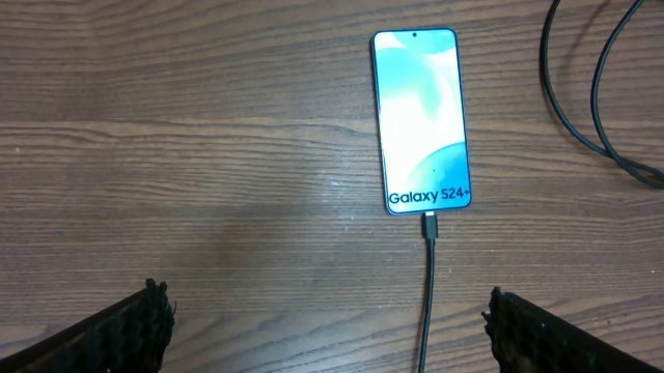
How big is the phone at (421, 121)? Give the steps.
True size ≈ 15.6 cm
Edges: (412, 30), (430, 211)
Apparent size = √((430 − 412)² + (211 − 30)²) = 182 px
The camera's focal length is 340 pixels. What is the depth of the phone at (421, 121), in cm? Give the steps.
Distance = focal length × true size ÷ apparent size = 340 × 15.6 ÷ 182 = 29.1 cm
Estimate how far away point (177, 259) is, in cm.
27.7
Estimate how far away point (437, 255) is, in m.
0.295
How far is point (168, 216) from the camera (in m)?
0.277
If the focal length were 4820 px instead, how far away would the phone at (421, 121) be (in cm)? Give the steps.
Distance = focal length × true size ÷ apparent size = 4820 × 15.6 ÷ 182 = 413.1 cm
